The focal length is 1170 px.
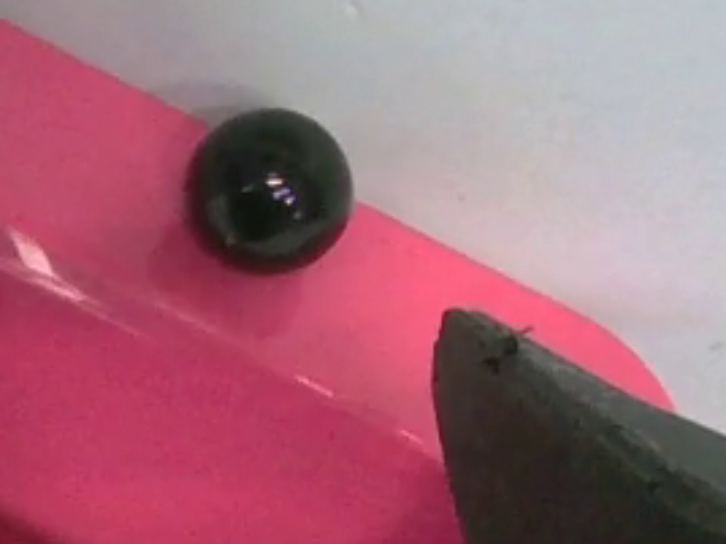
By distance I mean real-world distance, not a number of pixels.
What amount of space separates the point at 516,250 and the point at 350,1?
0.062 metres

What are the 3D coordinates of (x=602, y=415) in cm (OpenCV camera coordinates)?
(2.1, 1.3, 11.3)

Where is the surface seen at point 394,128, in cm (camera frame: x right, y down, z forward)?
(0.5, -2.7, 22.7)

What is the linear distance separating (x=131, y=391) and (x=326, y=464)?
2.04 inches

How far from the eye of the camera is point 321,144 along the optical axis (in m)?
0.206

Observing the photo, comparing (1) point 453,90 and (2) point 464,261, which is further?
(2) point 464,261

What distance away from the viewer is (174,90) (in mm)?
235

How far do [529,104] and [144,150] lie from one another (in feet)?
0.233

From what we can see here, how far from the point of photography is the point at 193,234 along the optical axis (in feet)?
0.694

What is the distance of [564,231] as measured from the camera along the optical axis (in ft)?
0.766

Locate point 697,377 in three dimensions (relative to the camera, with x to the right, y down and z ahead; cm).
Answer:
(6.4, 2.0, 25.0)

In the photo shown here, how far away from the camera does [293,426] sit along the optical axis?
0.288m

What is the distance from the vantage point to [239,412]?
290 millimetres

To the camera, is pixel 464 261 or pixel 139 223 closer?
pixel 139 223

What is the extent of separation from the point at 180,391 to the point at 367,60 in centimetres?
11.0

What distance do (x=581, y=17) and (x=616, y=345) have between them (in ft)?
0.238

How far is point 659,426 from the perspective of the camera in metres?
0.111

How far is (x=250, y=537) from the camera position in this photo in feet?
1.052

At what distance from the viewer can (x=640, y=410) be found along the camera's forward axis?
0.115 meters

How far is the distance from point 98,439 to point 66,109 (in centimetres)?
11.7
